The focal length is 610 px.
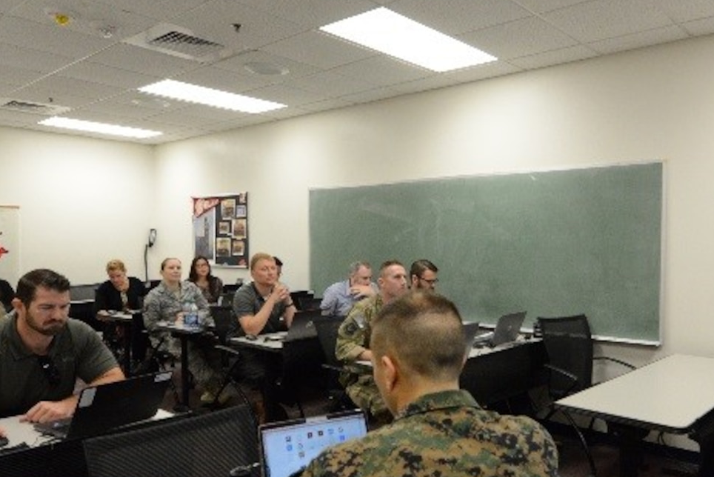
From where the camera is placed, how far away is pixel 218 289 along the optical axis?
7.15 metres

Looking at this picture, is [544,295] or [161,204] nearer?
[544,295]

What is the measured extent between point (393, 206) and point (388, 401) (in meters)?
4.51

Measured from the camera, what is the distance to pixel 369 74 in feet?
16.6

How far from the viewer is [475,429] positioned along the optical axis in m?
1.06

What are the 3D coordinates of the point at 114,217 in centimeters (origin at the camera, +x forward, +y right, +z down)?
(874, -304, -23)

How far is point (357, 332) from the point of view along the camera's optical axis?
3.59 m

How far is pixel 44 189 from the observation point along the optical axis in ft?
27.2

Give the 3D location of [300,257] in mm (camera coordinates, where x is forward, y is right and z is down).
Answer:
(6813, -538, 227)

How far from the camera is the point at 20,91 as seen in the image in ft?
20.5

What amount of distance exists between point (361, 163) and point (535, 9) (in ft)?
9.20

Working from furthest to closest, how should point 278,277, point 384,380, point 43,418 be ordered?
point 278,277 → point 43,418 → point 384,380

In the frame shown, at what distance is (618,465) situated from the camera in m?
3.85

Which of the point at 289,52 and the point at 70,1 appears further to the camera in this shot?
the point at 289,52

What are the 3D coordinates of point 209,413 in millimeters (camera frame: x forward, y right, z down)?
(1918, -420, 534)

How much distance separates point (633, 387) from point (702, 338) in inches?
46.2

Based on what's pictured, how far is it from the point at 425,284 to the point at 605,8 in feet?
6.98

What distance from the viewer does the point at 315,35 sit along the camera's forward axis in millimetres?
4220

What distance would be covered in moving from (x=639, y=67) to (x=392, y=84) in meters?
2.05

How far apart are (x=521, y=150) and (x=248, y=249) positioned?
383cm

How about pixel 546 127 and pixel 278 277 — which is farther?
pixel 278 277

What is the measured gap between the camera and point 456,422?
3.52ft

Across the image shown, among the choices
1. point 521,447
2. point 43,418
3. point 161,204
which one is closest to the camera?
point 521,447
